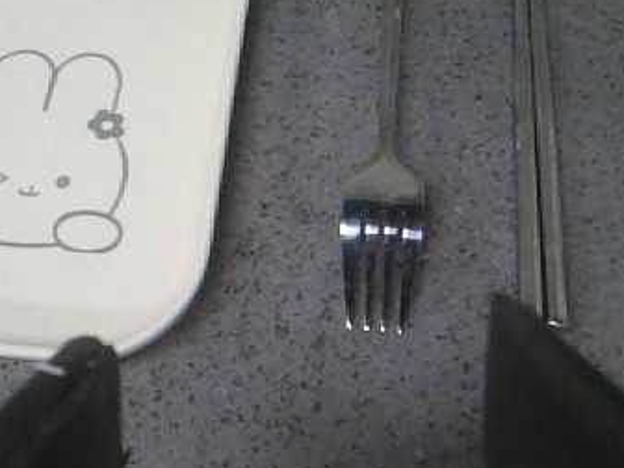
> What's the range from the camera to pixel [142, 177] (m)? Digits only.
0.284
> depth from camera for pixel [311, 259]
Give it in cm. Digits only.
27.5
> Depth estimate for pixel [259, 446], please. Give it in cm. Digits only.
25.4
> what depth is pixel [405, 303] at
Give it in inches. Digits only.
10.5
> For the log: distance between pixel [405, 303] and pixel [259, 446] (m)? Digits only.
0.057
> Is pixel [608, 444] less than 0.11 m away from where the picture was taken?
Yes
